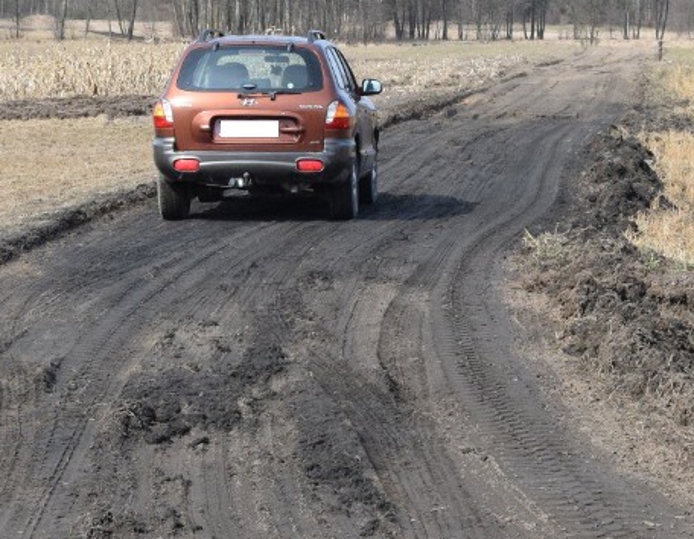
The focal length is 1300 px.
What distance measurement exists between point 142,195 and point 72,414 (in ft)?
26.1

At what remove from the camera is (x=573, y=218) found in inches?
528

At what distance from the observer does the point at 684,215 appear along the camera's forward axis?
49.8 ft

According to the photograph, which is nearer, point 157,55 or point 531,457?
point 531,457

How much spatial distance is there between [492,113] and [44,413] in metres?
21.9

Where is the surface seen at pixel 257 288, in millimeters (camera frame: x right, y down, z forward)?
(-651, 139, 9467)

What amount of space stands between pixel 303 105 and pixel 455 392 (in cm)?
567

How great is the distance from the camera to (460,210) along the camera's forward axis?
44.9ft

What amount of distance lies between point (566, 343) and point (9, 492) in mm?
3882

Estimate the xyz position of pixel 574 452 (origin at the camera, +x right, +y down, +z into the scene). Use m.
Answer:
(1.07, 0.86, 6.13)

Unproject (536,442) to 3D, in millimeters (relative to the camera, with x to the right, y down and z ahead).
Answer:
(914, 834, 6283)

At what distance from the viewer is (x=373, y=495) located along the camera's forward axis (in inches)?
217

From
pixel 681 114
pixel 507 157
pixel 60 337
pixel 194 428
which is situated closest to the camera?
pixel 194 428

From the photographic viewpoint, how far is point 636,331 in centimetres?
792

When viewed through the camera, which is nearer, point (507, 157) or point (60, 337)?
point (60, 337)

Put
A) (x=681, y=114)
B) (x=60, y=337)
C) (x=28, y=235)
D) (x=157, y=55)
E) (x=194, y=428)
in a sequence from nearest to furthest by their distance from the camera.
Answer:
1. (x=194, y=428)
2. (x=60, y=337)
3. (x=28, y=235)
4. (x=681, y=114)
5. (x=157, y=55)

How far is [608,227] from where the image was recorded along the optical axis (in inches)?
523

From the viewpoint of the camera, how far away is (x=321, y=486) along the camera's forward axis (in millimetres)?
5608

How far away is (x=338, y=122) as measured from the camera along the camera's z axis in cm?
1221

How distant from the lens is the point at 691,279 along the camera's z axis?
9564mm

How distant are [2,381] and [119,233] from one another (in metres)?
4.95

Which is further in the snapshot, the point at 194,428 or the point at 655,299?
the point at 655,299

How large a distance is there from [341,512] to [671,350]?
310cm
